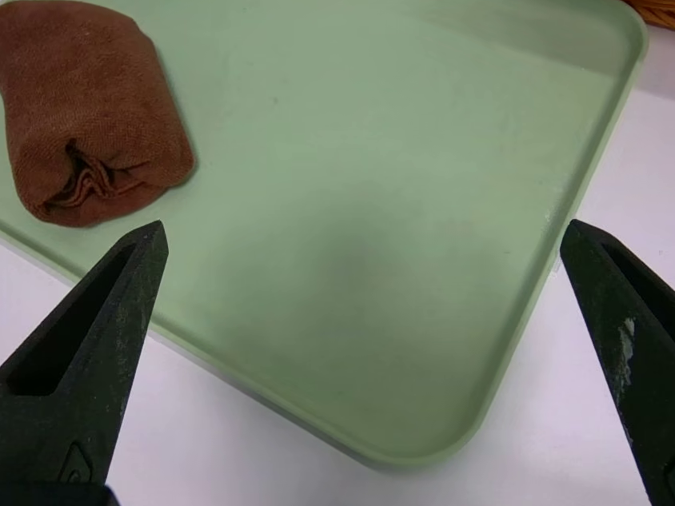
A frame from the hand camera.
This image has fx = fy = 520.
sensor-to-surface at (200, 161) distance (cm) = 28
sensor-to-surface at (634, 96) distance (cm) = 27
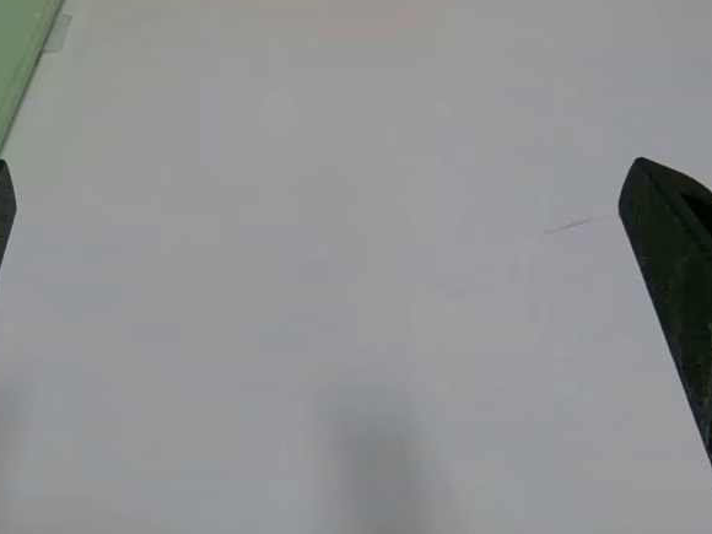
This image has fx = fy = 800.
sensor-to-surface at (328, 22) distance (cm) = 36
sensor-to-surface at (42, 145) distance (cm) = 28
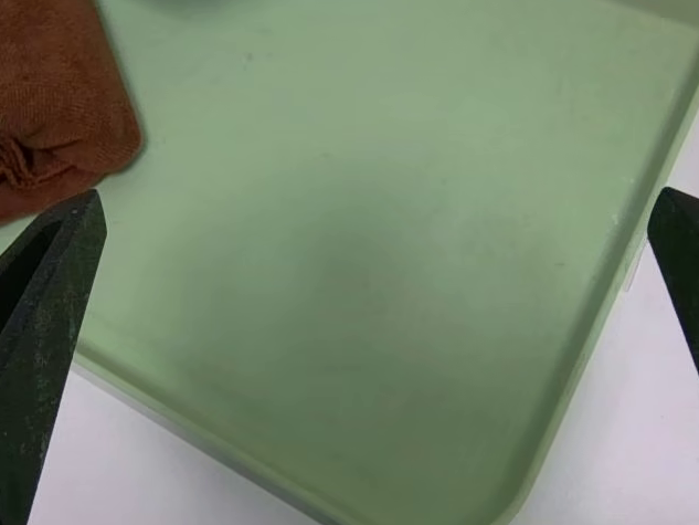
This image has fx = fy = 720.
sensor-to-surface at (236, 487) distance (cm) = 23
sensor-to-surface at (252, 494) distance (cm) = 23
